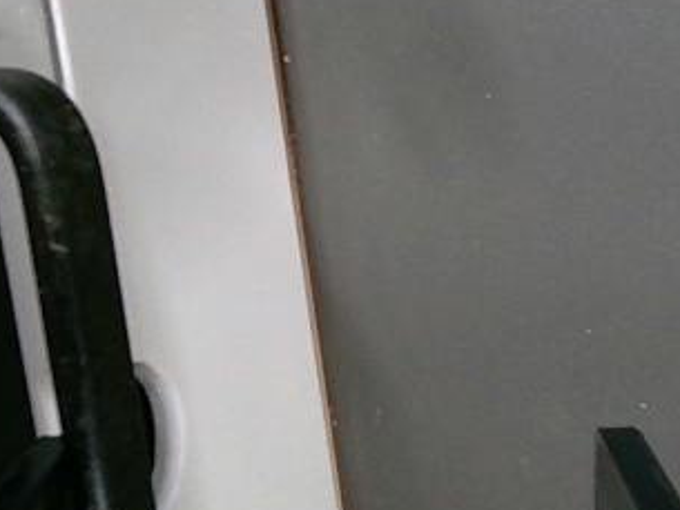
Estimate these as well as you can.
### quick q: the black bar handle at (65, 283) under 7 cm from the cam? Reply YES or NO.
NO

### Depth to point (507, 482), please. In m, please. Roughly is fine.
Roughly 0.30 m

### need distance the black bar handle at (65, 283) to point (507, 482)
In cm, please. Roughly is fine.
Roughly 20 cm

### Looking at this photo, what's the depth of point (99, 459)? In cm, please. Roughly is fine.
Roughly 15 cm

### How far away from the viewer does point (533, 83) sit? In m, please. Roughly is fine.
Roughly 0.26 m

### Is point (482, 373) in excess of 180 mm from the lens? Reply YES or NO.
YES

